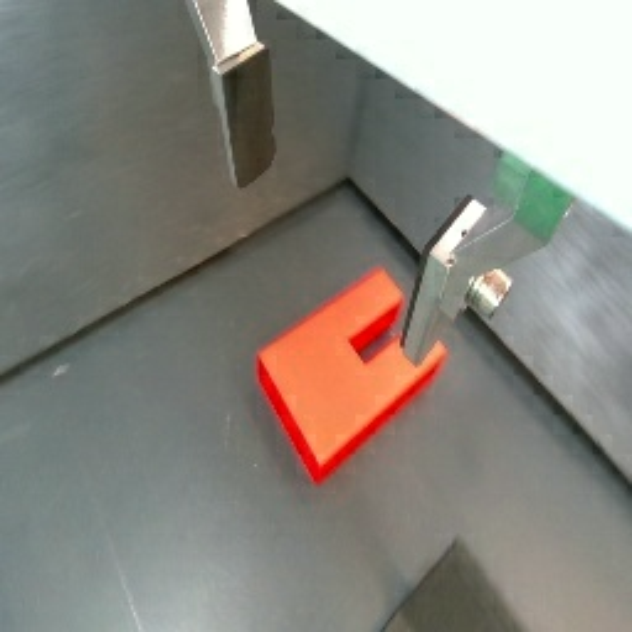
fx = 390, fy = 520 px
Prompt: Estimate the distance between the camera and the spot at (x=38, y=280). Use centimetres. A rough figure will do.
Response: 23 cm

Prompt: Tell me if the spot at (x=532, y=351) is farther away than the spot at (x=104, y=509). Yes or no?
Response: yes

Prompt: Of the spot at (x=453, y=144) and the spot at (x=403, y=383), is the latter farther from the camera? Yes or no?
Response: no

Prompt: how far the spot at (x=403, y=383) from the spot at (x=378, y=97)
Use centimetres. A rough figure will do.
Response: 20 cm

